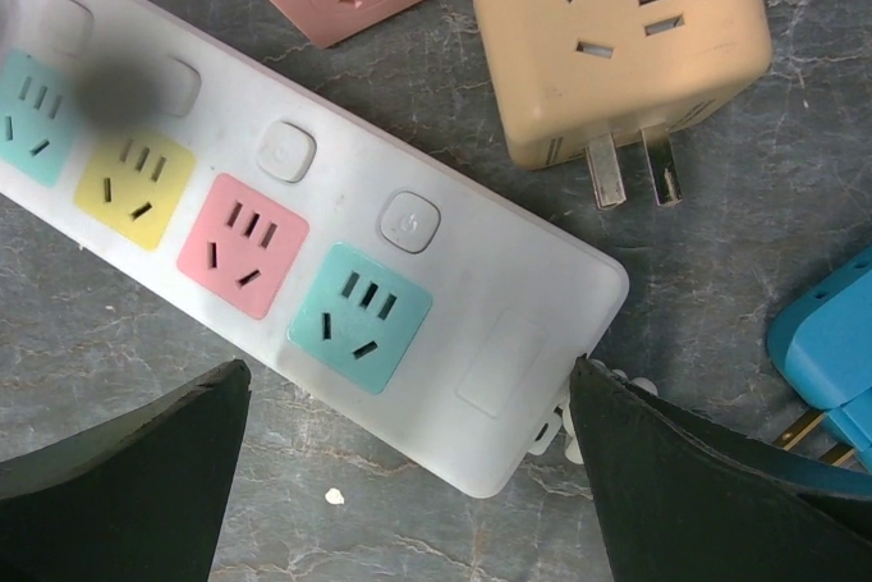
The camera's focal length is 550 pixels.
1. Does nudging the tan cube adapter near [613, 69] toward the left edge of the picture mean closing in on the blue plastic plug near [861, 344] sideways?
No.
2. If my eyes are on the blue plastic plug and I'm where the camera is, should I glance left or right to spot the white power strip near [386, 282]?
Left.
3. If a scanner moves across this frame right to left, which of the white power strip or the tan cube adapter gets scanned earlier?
The tan cube adapter.
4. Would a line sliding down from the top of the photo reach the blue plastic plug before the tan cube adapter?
No.
